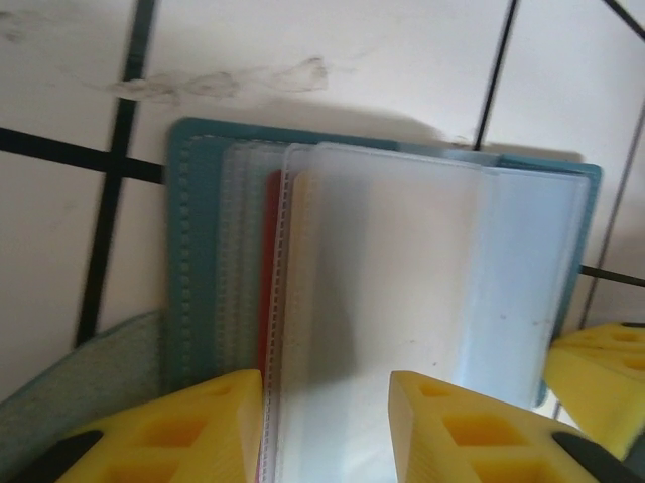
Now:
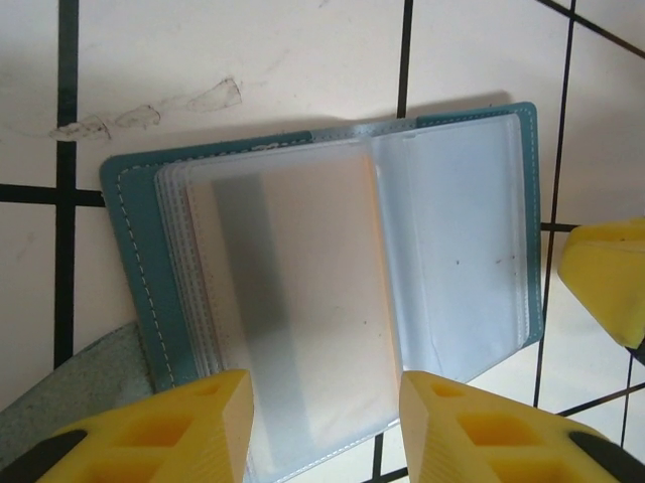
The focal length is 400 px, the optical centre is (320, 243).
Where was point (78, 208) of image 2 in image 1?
[125, 180]
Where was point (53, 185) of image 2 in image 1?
[104, 149]
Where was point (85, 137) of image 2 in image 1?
[149, 98]
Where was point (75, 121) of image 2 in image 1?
[141, 77]
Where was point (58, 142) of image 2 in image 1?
[119, 99]
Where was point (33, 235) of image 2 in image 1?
[72, 205]
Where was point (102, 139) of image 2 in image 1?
[168, 103]
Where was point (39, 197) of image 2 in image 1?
[86, 161]
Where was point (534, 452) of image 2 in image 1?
on the gripper
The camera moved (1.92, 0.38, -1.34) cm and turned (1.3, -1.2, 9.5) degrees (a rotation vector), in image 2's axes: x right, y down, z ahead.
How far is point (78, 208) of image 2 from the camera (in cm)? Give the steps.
In image 1: (125, 180)
Lens distortion: small
Corrected for the turn = (125, 180) rotated by (-1.3, 1.2, -9.5) degrees = (129, 222)
Disparity in x = 129 - 78 = 51 px
Pixels from centre = 129 - 320 = -191 px
Depth = (focal length * move right - pixels from centre * move ahead) / disparity = (400 * 1.92 - (-191) * (-1.34)) / 51 = (768 - 255.94) / 51 = 512.06 / 51 = 10.0 cm
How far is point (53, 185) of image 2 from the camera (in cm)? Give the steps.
In image 1: (104, 149)
Lens distortion: small
Corrected for the turn = (104, 149) rotated by (-1.3, 1.2, -9.5) degrees = (104, 195)
Disparity in x = 104 - 53 = 51 px
Pixels from centre = 104 - 320 = -216 px
Depth = (focal length * move right - pixels from centre * move ahead) / disparity = (400 * 1.92 - (-216) * (-1.34)) / 51 = (768 - 289.44) / 51 = 478.56 / 51 = 9.4 cm
